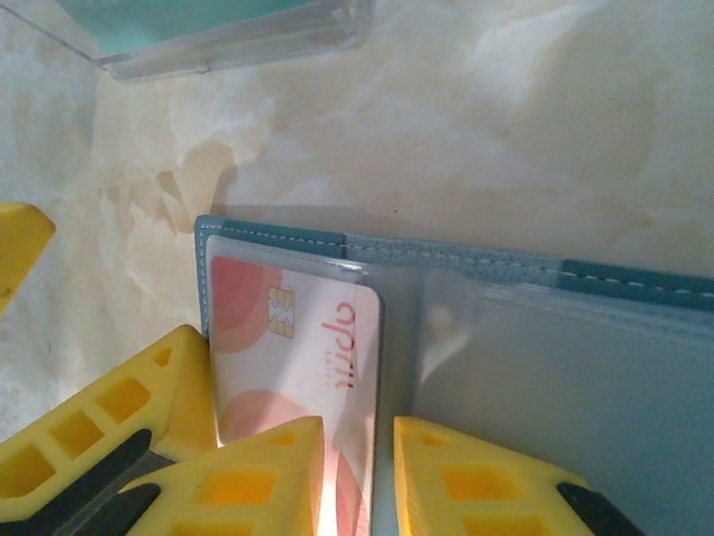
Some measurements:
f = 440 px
which is nearer, the glossy red-and-white card at (296, 346) or the stitched blue wallet at (625, 285) The stitched blue wallet
Work out which of the spot at (537, 162) and the spot at (339, 82) is closer to the camera. The spot at (537, 162)
What is the direct line distance between the glossy red-and-white card at (296, 346) and the stitched blue wallet at (625, 285)? A rough figure will do. 67 millimeters
How far is the spot at (522, 401) from where the picture was taken? A rough figure will do. 80 millimeters
Tell which is farther away: the spot at (346, 206) or the spot at (627, 60). The spot at (346, 206)
How far away from the viewer does the spot at (367, 152) sit? A rough figure will do. 96 millimeters
Distance of the spot at (377, 210) from the lens? A rough figure will do. 97 millimeters
